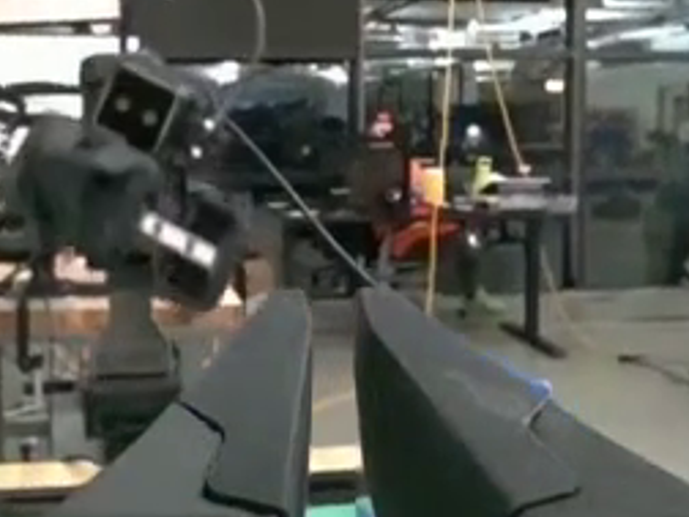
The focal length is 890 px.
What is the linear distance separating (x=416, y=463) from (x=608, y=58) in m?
5.438

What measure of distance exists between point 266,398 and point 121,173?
0.380 m

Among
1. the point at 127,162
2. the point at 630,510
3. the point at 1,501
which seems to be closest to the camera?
the point at 630,510

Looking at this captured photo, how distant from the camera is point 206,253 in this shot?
1.527 feet

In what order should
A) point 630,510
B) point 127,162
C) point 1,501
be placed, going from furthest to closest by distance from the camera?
point 1,501 > point 127,162 > point 630,510

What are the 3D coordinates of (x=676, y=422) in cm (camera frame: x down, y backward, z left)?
(57.9, -337.1, -117.9)

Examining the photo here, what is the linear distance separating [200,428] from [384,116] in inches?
192.74

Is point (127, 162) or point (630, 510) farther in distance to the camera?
point (127, 162)

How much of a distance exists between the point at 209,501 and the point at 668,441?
11.037ft

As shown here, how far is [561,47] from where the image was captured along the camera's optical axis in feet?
16.748

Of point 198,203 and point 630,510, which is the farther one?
point 198,203

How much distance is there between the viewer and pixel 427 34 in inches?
193.90

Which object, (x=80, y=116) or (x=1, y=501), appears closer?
(x=80, y=116)

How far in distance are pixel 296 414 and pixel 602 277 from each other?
5.450 meters

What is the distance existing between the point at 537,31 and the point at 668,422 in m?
2.522

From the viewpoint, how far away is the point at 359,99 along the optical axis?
4.872 metres

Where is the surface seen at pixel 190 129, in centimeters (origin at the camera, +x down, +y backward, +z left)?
(-7.3, -49.2, 8.8)

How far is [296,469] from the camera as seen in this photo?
0.071 m

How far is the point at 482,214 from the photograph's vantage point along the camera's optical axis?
12.831ft

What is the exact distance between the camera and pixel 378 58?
487.7cm

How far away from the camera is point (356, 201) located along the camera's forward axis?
383.9cm

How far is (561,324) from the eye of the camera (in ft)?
15.389

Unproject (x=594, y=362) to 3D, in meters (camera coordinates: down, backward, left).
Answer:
(0.445, -4.068, -1.081)
